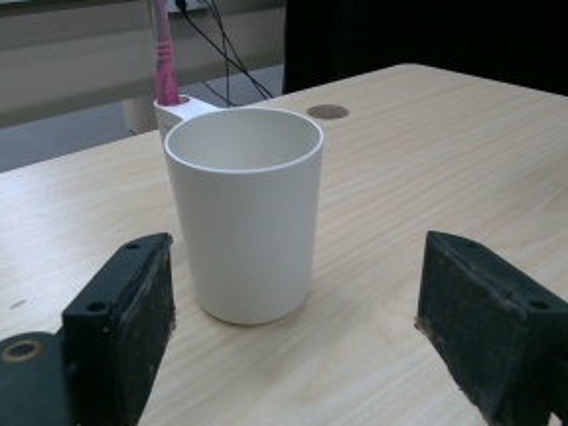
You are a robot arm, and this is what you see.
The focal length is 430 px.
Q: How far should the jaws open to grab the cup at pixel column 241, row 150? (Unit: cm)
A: Somewhere near 6.7 cm.
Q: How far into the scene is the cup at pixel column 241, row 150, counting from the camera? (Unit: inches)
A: 9.6 in.
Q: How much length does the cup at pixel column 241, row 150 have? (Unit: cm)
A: It's 11.6 cm long.
